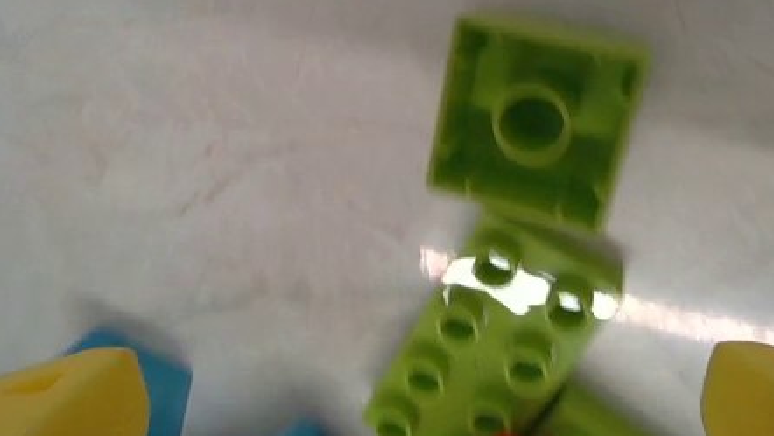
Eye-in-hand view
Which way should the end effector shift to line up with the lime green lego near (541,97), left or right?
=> right
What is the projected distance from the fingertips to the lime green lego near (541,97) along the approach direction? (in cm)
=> 3.8 cm
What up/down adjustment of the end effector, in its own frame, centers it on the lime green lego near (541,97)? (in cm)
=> 2.5 cm up
